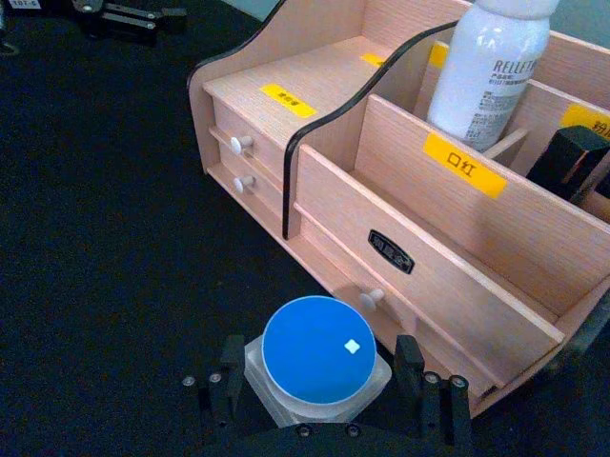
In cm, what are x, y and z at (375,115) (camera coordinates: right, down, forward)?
(4.6, -7.2, 23.9)

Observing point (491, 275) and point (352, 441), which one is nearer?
point (352, 441)

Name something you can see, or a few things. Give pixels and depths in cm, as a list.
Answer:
- jar [316,355]: 17.1 cm

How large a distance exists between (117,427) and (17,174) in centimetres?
24.4

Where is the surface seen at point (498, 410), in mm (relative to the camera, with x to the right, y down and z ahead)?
(86, 80, 164)

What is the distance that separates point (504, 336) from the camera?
16.4 centimetres

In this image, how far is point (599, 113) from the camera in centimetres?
19.7

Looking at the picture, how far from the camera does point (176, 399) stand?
20.9 centimetres

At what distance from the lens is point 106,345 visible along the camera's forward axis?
0.227m

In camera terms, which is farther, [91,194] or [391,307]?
[91,194]

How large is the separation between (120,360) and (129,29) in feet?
0.771

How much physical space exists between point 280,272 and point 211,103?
0.141 m

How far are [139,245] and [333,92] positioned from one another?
18.3 cm

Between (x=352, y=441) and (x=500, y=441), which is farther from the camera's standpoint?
(x=500, y=441)

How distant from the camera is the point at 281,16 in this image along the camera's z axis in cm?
28.8

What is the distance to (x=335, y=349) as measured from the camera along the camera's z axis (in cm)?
17.4

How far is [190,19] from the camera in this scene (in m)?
0.575

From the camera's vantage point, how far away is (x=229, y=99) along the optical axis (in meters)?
0.264
